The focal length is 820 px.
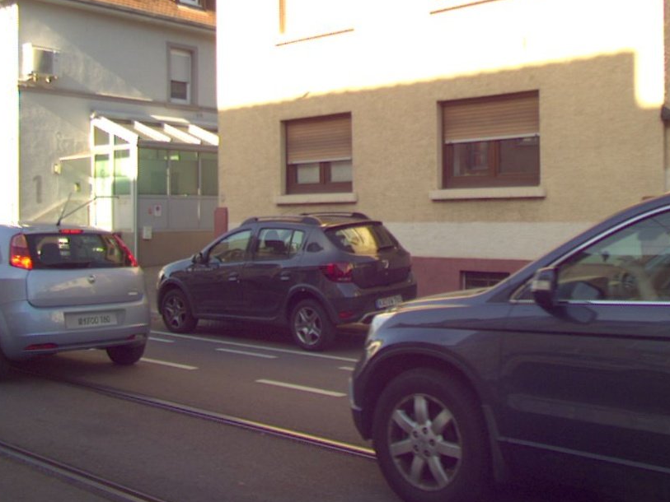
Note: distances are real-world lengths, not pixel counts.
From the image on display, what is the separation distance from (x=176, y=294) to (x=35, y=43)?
14.3 m

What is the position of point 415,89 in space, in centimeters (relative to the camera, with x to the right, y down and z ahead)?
(131, -256, 1319)

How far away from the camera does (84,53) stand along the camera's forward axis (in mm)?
23694

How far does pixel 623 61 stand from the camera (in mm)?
10871

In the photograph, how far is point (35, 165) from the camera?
2271 cm

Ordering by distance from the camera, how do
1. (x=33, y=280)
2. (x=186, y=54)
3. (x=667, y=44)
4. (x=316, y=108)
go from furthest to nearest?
(x=186, y=54)
(x=316, y=108)
(x=667, y=44)
(x=33, y=280)

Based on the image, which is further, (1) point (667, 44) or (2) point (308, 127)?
(2) point (308, 127)

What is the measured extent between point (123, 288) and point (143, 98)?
715 inches

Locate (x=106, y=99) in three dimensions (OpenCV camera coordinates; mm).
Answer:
(-6744, -4350, 24283)

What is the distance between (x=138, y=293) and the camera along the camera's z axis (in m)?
8.27

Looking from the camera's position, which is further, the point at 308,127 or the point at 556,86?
the point at 308,127

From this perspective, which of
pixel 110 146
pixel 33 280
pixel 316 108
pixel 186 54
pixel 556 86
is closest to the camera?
pixel 33 280

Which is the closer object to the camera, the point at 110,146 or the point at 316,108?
the point at 316,108

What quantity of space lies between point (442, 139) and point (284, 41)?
394 cm

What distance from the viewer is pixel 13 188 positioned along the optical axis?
73.7 feet

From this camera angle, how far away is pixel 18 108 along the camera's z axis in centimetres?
2239

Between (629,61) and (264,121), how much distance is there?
7141 mm

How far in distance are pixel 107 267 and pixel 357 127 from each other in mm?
6940

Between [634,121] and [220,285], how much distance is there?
19.3 ft

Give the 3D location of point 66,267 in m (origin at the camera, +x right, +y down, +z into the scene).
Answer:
(-2.51, 0.14, 7.76)

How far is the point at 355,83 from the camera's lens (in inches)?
552

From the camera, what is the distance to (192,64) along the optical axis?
26.6 metres

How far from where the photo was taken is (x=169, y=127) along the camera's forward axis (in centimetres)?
2507
